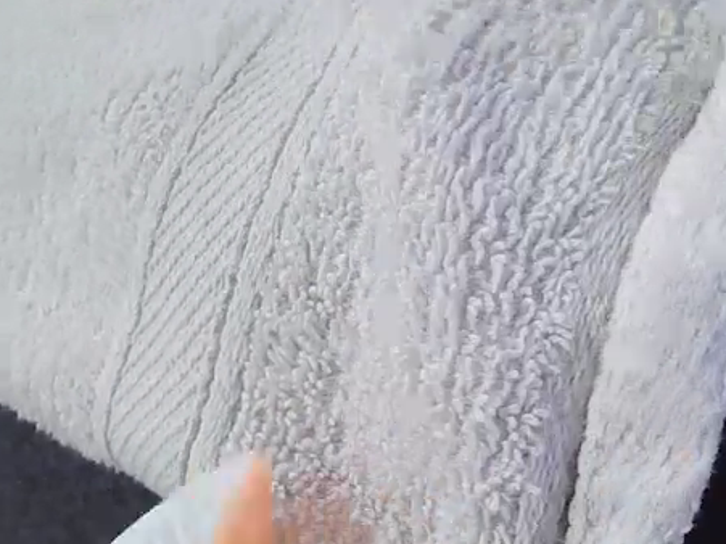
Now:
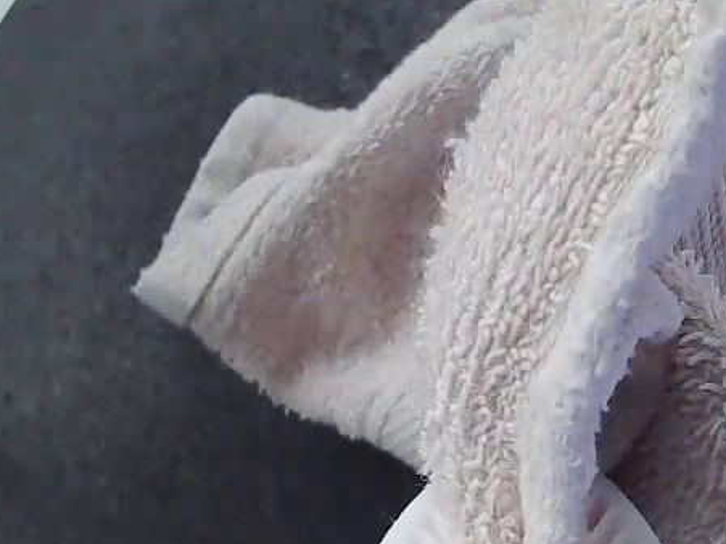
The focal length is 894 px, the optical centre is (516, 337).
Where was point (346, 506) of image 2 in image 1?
out of view
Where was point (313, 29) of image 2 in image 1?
out of view
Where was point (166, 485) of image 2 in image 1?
out of view
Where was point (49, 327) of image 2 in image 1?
out of view
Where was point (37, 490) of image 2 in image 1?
out of view
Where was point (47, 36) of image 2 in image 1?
out of view
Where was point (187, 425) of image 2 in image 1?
out of view
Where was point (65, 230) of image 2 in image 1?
out of view
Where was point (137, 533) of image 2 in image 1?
out of view
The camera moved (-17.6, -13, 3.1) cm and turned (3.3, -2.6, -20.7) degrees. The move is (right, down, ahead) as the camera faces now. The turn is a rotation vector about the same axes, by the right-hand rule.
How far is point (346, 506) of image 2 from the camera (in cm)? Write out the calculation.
Match in image 1: out of view, so can't triangulate
Depth ≈ 20.9 cm
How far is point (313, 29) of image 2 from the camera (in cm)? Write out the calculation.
Match in image 1: out of view, so can't triangulate
Depth ≈ 25.9 cm
